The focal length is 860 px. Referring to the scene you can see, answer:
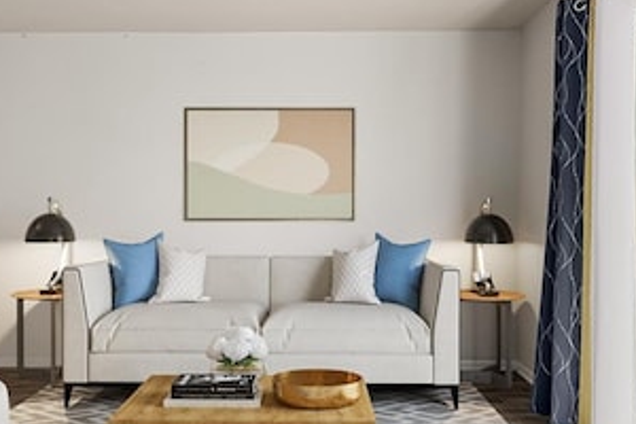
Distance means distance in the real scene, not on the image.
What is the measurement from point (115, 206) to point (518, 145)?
2.87 metres

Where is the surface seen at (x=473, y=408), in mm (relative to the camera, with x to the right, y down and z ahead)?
(886, 1116, 4915)

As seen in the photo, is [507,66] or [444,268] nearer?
[444,268]

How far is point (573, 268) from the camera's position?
431 cm

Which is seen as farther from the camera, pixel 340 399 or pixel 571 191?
pixel 571 191

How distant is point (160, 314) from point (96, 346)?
397 millimetres

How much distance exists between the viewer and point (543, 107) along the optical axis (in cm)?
551

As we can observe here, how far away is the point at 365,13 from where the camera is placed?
18.2 ft

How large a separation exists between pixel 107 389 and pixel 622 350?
313 cm

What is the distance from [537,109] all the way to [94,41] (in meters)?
3.10

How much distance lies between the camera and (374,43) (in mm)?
6084

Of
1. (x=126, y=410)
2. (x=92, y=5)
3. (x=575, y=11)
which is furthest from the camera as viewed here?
(x=92, y=5)

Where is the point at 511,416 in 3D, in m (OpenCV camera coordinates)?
(1.06, 1.12, 4.73)

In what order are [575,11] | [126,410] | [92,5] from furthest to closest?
[92,5] > [575,11] > [126,410]

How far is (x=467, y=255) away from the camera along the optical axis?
6105mm

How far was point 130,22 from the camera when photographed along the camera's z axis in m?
5.79

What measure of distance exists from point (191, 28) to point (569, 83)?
274 cm

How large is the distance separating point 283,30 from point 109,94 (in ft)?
4.29

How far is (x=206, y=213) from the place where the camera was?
6069 millimetres

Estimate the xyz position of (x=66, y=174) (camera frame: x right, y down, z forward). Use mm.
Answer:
(-1779, -262, 6094)

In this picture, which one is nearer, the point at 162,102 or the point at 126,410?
the point at 126,410

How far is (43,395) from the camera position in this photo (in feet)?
17.0

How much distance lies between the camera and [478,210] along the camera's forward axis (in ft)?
20.1
